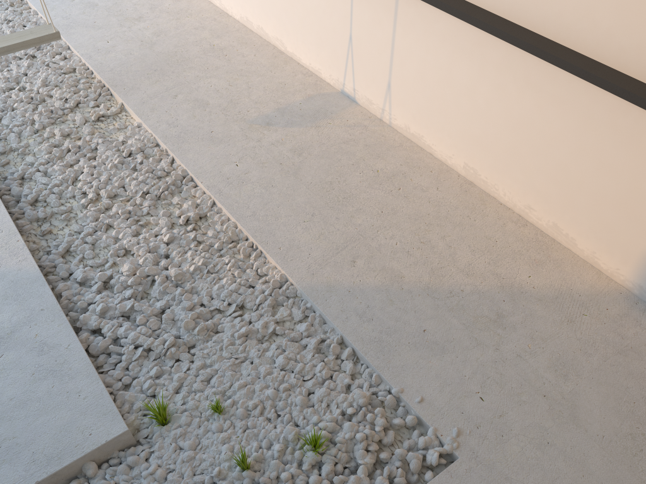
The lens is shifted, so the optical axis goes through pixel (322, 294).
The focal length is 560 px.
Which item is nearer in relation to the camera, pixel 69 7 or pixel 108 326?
pixel 108 326

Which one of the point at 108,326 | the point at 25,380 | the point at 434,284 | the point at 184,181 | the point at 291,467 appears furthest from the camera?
the point at 184,181

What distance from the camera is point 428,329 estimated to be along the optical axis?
2.16 m

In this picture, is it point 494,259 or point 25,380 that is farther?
point 494,259

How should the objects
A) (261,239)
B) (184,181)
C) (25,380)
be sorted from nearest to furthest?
(25,380)
(261,239)
(184,181)

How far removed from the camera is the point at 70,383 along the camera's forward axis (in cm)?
195

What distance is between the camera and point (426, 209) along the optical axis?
2.62m

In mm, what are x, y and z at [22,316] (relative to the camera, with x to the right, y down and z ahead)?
(-1155, 83, 2141)

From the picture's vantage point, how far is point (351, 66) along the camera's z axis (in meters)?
3.11

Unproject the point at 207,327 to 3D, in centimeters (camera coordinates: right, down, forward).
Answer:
(-45, 13, 219)

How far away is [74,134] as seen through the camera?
3.12m

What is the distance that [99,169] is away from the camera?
2874 millimetres

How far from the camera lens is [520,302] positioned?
225 centimetres

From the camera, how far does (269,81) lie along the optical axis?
338 cm

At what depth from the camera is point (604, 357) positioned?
6.82 ft

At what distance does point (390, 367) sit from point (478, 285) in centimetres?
57

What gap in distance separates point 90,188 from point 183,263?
2.48 feet

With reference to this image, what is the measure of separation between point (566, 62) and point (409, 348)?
1.15m

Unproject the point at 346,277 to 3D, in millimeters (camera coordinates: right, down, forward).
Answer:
(97, -72, 2343)

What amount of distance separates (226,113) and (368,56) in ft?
2.79

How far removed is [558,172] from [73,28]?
11.1ft

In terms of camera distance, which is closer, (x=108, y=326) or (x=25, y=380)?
(x=25, y=380)

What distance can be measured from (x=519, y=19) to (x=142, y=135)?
2.00 m
